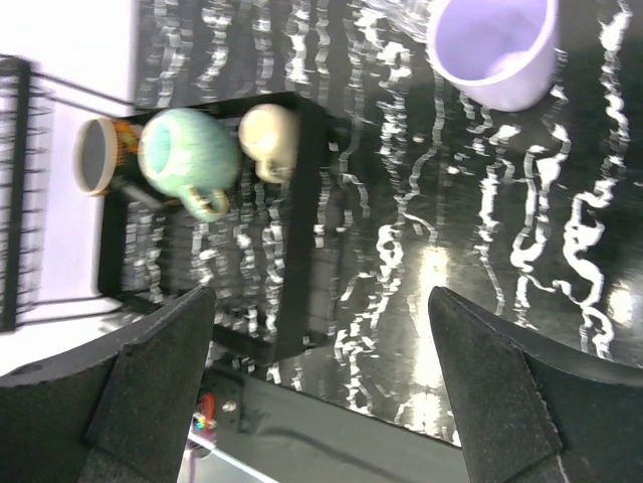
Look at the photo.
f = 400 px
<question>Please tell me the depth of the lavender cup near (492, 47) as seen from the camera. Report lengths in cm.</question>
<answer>Roughly 32.1 cm from the viewpoint.</answer>
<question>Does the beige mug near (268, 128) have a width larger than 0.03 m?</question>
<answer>yep</answer>
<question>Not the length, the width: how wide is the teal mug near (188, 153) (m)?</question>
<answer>Best guess: 0.122 m.</answer>
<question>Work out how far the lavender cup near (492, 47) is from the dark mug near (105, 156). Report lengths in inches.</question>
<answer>17.2 in or so.</answer>
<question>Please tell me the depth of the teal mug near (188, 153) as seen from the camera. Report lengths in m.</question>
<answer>The teal mug near (188, 153) sits about 0.442 m away.</answer>
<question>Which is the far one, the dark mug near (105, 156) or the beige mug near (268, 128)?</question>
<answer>It would be the dark mug.</answer>
